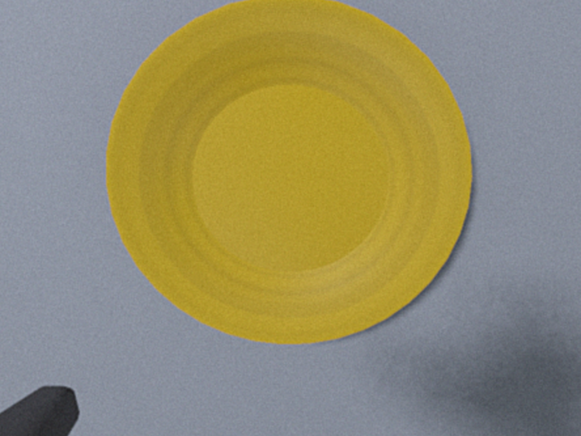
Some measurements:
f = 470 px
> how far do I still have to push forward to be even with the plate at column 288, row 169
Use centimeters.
21.9
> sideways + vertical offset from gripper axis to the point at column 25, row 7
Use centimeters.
16.0 left, then 6.6 up
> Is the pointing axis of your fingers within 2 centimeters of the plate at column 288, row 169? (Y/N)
N
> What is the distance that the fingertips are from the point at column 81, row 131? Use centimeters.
26.3
